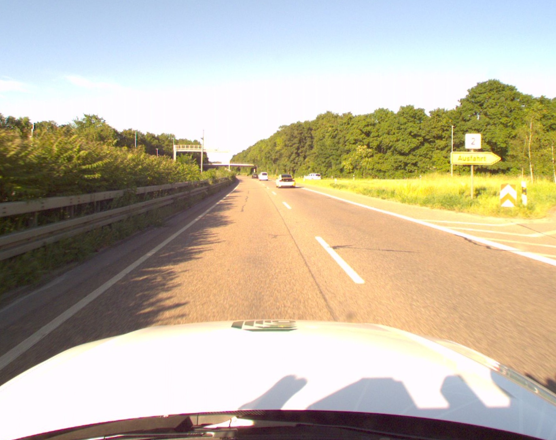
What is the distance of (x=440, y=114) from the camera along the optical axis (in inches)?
2875

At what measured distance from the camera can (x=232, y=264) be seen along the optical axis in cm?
680

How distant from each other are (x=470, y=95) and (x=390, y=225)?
67919 millimetres

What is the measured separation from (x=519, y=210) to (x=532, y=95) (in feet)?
199

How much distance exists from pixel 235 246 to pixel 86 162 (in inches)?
161

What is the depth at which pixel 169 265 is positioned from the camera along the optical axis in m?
6.79

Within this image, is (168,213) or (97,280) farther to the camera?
(168,213)

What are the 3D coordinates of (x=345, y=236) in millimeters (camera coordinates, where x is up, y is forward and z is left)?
(-354, 9855, -1632)

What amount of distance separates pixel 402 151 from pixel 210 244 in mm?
73478

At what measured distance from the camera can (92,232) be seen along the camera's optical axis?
7.73 m

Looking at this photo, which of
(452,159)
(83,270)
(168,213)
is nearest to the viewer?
(83,270)

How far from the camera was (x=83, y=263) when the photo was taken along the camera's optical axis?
6.91 m

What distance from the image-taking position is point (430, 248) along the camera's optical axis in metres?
8.21

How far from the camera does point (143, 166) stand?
42.0 feet

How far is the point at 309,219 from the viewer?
43.4 feet

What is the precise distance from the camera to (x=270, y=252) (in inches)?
309

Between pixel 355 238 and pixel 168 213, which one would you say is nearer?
pixel 355 238

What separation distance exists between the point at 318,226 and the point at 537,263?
5563mm

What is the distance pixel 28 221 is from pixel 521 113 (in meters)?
70.4

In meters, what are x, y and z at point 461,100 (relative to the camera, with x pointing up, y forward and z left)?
(21.61, 71.04, -33.14)

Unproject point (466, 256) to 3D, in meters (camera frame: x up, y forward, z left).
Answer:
(-0.61, 7.48, -3.41)

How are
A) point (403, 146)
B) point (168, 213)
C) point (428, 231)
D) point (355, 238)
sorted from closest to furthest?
point (355, 238) < point (428, 231) < point (168, 213) < point (403, 146)

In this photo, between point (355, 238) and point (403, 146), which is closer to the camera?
point (355, 238)
